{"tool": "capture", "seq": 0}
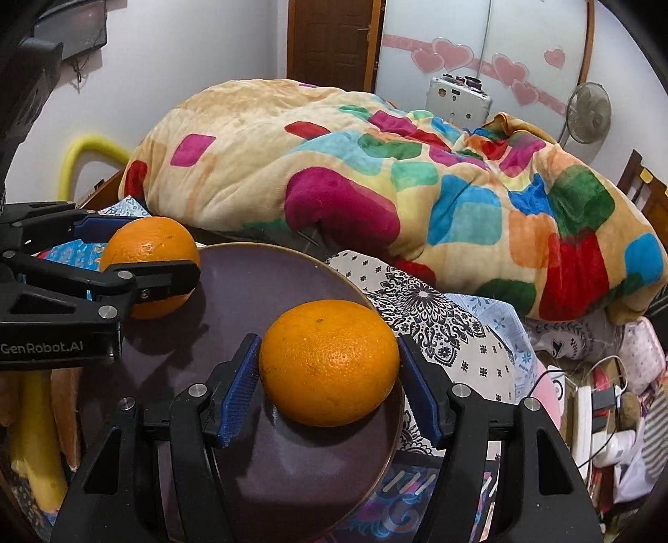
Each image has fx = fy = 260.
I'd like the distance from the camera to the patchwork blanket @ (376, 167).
14.9in
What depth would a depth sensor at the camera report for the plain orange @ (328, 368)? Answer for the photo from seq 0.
3.5in
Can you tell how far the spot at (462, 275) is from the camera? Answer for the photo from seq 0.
12.5in
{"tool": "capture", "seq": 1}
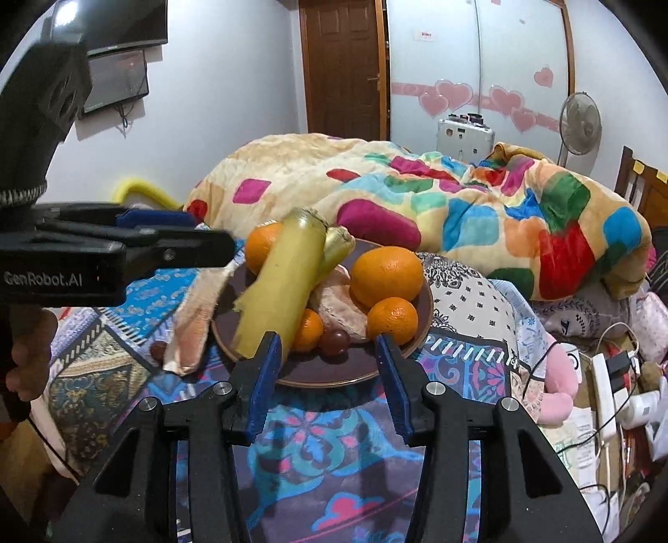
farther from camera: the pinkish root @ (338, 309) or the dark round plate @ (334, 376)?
the pinkish root
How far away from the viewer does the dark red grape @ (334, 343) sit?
6.9in
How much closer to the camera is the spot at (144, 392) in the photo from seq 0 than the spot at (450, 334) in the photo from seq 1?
3.1in
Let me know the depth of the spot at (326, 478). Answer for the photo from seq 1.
4.7in
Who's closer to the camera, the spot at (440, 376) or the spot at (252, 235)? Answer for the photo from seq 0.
the spot at (440, 376)
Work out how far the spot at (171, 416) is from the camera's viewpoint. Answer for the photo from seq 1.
2.5in
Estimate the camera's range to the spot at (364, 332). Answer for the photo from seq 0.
3.9in
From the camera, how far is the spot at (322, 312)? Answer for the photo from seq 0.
4.3in
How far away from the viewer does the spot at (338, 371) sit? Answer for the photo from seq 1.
6.6in
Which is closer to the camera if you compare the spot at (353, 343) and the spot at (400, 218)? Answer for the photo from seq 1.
the spot at (353, 343)
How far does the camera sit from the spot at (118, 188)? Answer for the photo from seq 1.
35.9in
